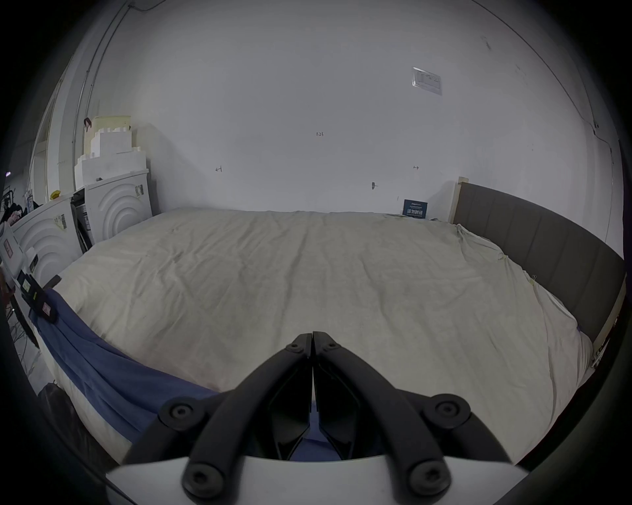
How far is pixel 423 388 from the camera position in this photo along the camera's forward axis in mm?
205

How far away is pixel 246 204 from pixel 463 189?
4.605 feet

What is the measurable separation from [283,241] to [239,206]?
693 millimetres

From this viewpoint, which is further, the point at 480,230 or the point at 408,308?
the point at 480,230

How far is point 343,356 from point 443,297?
0.438 metres

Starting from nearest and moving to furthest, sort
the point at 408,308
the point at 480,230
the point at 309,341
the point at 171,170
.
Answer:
the point at 309,341 → the point at 408,308 → the point at 480,230 → the point at 171,170

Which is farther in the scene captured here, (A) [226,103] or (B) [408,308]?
(A) [226,103]

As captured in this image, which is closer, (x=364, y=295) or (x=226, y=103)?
(x=364, y=295)

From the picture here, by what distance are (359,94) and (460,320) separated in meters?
1.186

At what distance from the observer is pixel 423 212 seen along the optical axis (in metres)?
1.116

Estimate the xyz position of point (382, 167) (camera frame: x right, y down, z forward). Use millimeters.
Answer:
(402, -515, 1012)

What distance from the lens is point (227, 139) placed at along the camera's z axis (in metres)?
0.952

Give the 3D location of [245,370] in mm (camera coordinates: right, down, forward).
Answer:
(-106, 176, 233)

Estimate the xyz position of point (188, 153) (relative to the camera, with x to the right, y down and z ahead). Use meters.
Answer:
(-0.883, -0.688, 0.981)

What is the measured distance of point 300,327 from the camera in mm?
318

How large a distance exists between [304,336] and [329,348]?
2.3 centimetres

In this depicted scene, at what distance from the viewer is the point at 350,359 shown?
0.074 m

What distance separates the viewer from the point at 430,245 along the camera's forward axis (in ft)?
2.166

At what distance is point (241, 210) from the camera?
42.28 inches

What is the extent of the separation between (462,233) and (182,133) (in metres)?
1.850

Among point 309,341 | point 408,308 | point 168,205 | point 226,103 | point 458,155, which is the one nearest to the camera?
point 309,341

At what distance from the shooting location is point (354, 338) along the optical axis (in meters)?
0.299

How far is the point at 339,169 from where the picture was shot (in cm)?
103.3
